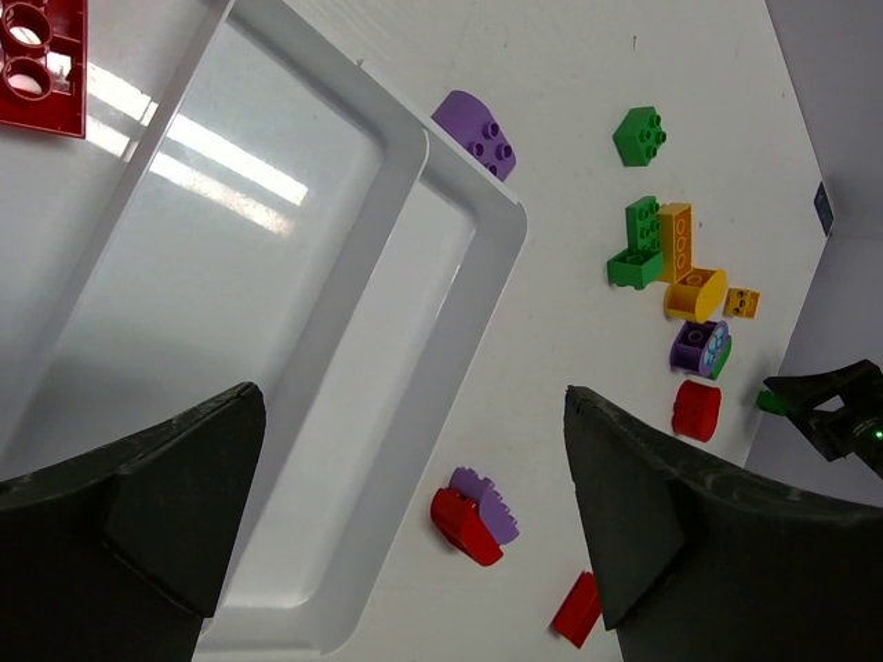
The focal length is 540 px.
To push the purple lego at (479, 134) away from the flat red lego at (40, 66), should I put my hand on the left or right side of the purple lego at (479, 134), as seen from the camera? Left.
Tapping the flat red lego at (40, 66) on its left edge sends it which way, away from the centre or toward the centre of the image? Toward the centre.
